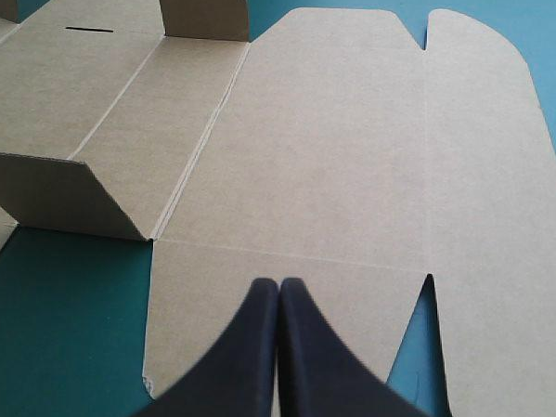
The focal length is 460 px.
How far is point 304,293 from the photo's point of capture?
0.11 m

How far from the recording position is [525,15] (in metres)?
0.52

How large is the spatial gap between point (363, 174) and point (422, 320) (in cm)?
12.5

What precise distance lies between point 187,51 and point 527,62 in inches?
13.47

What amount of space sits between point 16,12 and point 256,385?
0.59 metres

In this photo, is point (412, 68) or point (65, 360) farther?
point (412, 68)

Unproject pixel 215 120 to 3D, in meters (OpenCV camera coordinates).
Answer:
(-0.055, -0.078, 0.404)

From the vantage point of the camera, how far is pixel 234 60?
0.47 m

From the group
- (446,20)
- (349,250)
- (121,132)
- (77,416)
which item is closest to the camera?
(77,416)

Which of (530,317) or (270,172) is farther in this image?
(270,172)

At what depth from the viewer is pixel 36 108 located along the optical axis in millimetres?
413

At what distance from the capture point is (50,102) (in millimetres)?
418

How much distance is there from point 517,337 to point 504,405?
41 mm

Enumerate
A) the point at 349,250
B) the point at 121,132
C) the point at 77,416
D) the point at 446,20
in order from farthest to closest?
1. the point at 446,20
2. the point at 121,132
3. the point at 349,250
4. the point at 77,416

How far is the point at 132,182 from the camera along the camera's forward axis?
34.9 cm

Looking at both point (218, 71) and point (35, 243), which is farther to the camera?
point (218, 71)

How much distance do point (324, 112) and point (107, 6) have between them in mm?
326

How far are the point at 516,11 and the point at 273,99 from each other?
320mm

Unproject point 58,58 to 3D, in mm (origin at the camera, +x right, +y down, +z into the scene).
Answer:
(-226, -155, 470)

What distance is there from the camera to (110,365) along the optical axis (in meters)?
0.26

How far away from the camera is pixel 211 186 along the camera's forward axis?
1.138ft

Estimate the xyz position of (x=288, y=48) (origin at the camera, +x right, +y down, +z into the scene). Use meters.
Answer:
(0.011, -0.170, 0.482)

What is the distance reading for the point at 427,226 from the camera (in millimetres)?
319
